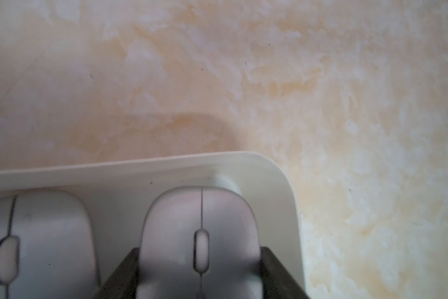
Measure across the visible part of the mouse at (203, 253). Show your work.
Actual size ≈ 5.3 cm
Edges: (139, 253), (260, 253)
Size in the image = 260 - 139 = 121 px
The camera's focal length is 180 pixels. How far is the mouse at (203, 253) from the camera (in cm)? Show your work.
Depth = focal length · actual size / size in the image = 180 · 5.3 / 121 = 7.9 cm
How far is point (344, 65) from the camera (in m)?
0.173
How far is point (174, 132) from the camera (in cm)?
11.8
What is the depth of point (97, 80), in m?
0.108
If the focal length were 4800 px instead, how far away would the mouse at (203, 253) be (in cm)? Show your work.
Depth = focal length · actual size / size in the image = 4800 · 5.3 / 121 = 210.2 cm
